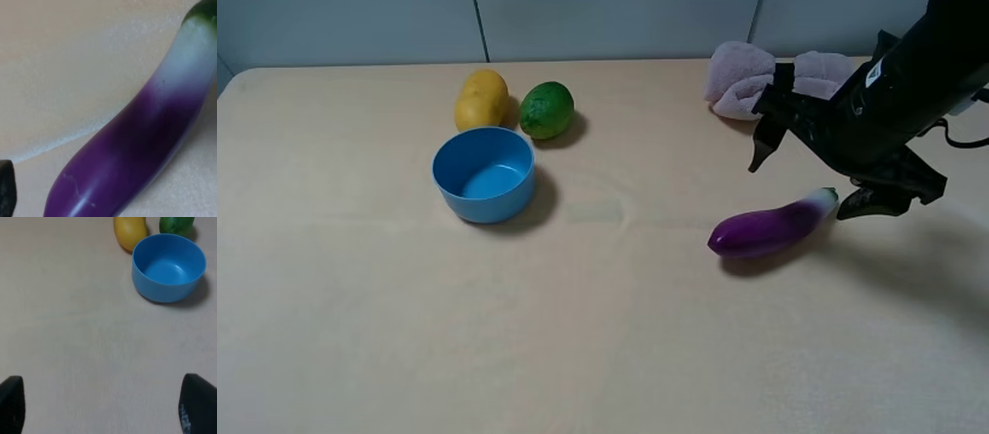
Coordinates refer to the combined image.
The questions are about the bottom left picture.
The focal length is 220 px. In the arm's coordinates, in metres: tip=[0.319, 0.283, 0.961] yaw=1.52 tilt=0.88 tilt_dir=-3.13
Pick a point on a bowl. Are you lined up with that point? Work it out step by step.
Bowl: pixel (168, 290)
Where the gripper would land, going straight down: (102, 428)
Offset right in the picture ≈ 0.110 m
Offset up in the picture ≈ 0.197 m
Picture right, in the arm's axes = (cos(yaw), sin(yaw)) = (cos(1.52), sin(1.52)) = (0.051, 0.999)
Picture up, in the arm's axes = (-sin(yaw), cos(yaw)) = (-0.999, 0.051)
Move = offset right × picture right + offset up × picture up = 0.110 × (0.051, 0.999) + 0.197 × (-0.999, 0.051) = (-0.191, 0.120) m
Goal = tip + move = (0.319, 0.283) + (-0.191, 0.120) = (0.128, 0.403) m
Length of the move = √((-0.191)² + 0.120²) = 0.226 m
Lined up (within 0.02 m)? 0.226 ≥ 0.02, so no
